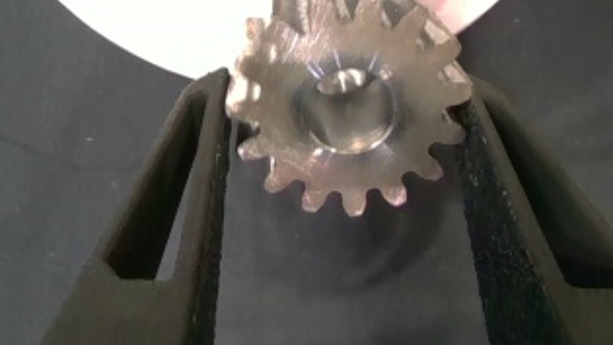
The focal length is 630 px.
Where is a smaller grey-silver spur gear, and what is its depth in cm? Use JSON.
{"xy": [349, 80], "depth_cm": 11.1}
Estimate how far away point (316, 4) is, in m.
0.108
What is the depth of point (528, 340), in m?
0.083
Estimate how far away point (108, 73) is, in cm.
16.3
